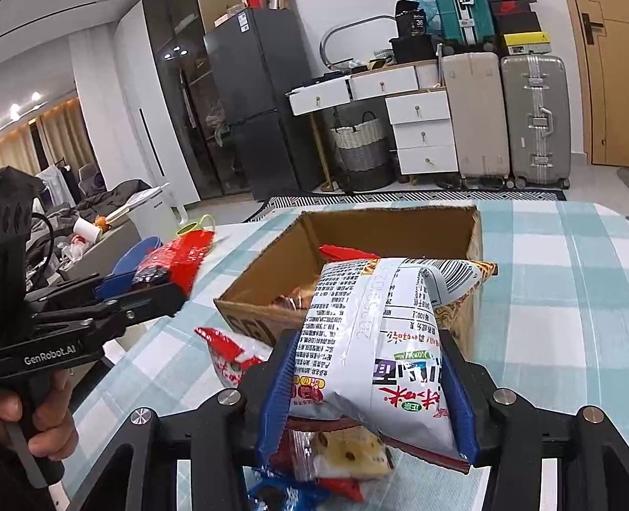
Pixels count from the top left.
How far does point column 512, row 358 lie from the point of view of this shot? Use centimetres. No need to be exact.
Roughly 22 centimetres.
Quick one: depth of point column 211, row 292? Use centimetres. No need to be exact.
The depth is 52 centimetres.
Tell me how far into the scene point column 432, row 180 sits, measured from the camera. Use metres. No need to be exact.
Around 1.81 metres.
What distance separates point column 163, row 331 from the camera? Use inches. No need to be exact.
Roughly 18 inches.
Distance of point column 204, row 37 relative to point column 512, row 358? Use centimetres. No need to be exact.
It's about 262 centimetres.
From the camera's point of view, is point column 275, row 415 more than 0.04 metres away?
Yes.
